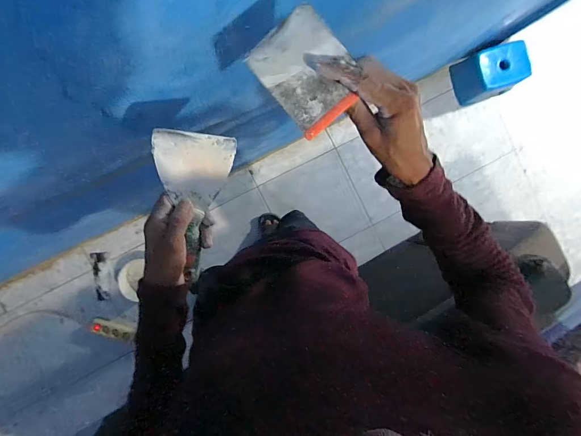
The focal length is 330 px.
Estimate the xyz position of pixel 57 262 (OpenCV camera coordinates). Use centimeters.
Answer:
(-102.4, 19.4, 144.3)

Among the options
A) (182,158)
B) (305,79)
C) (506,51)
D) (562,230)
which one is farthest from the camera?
(562,230)

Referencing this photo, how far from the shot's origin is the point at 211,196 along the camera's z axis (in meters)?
0.424

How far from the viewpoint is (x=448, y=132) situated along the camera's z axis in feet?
5.185

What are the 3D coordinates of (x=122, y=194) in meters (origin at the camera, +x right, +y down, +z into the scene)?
(-0.567, -0.077, 1.104)

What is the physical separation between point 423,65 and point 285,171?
693mm

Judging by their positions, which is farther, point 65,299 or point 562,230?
point 562,230

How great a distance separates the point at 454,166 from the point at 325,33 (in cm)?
154.2

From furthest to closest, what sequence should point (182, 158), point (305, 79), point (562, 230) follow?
point (562, 230), point (182, 158), point (305, 79)

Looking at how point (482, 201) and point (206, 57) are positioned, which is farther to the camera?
point (482, 201)

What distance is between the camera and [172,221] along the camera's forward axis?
1.299ft

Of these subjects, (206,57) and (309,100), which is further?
(206,57)

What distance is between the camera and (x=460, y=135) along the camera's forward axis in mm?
1577

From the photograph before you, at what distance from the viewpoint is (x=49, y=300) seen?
1.456m

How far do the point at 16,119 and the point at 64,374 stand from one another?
1262 millimetres

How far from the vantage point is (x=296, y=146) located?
1.510 m

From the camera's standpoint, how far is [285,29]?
313 millimetres

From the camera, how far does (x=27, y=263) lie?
5.460 feet

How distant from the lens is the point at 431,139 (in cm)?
161.5

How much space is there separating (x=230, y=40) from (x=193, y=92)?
0.431 feet

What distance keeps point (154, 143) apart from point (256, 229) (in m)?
1.127

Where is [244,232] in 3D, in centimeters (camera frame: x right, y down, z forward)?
(-20.8, 6.6, 149.3)

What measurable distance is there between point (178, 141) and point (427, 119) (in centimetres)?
149.1
